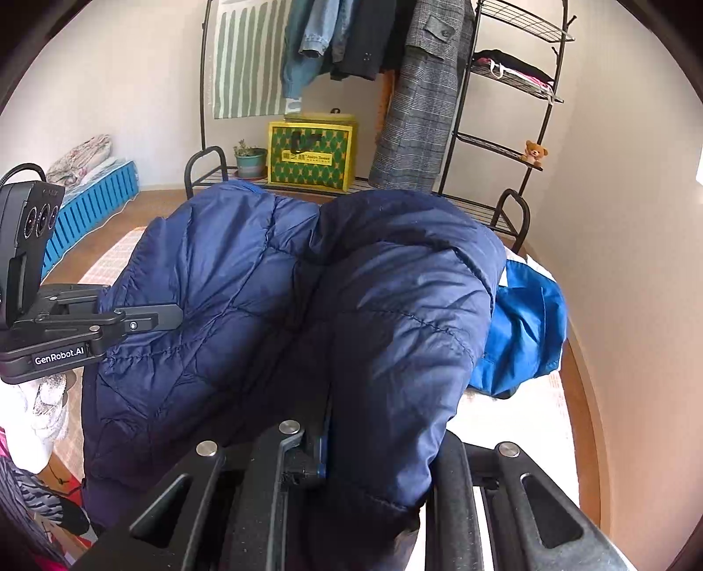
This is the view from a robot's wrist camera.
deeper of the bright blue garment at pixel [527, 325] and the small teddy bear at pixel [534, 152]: small teddy bear
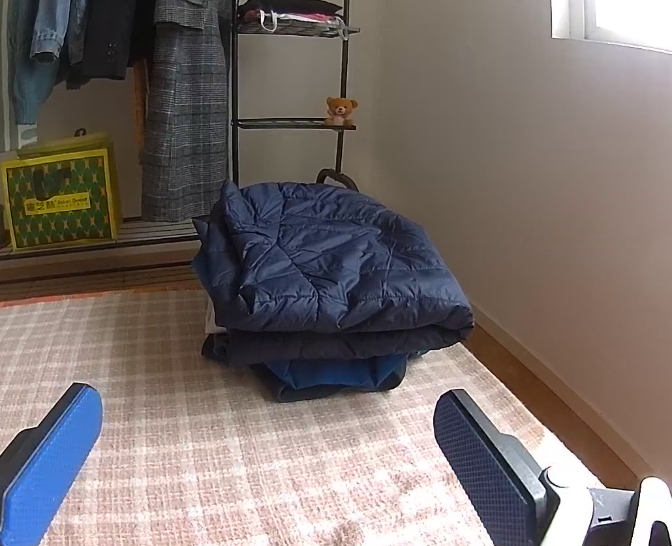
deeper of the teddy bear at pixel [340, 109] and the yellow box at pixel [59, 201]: teddy bear
